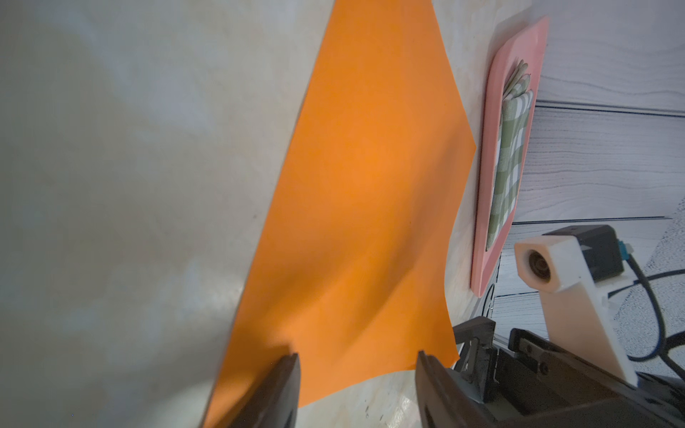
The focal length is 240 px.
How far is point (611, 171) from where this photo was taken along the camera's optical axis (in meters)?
0.359

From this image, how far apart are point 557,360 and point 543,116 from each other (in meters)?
0.363

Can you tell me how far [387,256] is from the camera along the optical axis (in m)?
0.128

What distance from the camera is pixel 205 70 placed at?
0.160 feet

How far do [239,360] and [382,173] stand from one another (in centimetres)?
8.3

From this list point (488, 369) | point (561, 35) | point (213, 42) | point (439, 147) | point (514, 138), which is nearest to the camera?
point (213, 42)

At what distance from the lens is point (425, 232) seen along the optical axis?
162 mm

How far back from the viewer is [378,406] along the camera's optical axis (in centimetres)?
16.8

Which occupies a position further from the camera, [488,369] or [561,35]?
[561,35]

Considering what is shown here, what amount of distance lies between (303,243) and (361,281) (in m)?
0.044

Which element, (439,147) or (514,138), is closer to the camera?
(439,147)

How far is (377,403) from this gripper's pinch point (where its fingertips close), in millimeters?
98

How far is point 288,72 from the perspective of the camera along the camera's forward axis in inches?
2.45

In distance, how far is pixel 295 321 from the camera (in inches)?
3.37

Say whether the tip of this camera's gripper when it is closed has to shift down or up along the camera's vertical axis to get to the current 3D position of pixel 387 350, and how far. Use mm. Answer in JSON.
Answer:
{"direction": "down", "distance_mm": 26}

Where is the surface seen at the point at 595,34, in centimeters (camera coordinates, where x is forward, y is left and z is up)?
(29.6, -30.6, 22.0)

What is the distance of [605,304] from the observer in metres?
0.132

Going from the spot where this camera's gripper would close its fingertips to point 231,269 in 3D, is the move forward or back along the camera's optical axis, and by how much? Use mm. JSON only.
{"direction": "back", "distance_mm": 33}

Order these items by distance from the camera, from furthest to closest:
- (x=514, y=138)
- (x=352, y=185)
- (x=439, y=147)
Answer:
1. (x=514, y=138)
2. (x=439, y=147)
3. (x=352, y=185)

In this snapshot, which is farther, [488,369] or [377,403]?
[488,369]

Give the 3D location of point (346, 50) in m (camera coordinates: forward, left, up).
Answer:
(0.075, 0.000, 0.051)

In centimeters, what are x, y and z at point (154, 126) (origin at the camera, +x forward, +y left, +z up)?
(4.5, 3.7, 1.7)

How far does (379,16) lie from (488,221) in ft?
0.829

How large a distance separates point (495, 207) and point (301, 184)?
0.275m

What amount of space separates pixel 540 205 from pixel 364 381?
0.465 metres

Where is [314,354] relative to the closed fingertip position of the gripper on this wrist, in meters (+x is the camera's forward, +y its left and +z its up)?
(0.002, 0.014, 0.000)

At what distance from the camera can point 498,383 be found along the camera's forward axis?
18.9 cm
